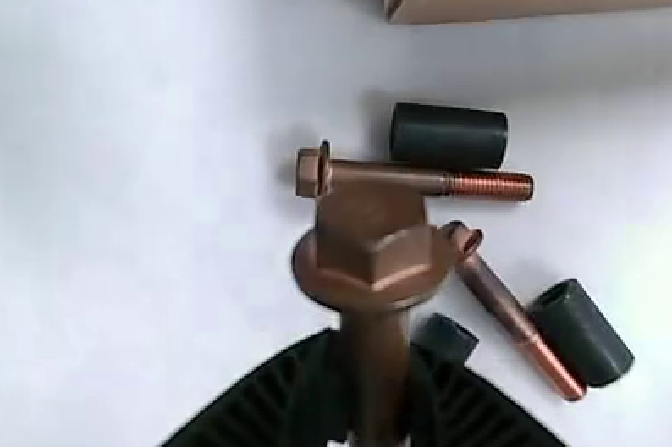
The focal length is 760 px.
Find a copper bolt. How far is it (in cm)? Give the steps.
Location: (498, 300)
Endpoints: (450, 224), (568, 400)
Size in the image = sqrt((568 - 450)^2 + (400 - 224)^2) = 212 px
Physical size: about 7.2 cm
Distance from the camera = focal length * physical size / size in the image = 760 * 7.2 / 212 = 25.8 cm
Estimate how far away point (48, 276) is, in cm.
23.6
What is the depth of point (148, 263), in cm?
23.9
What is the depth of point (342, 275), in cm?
11.1
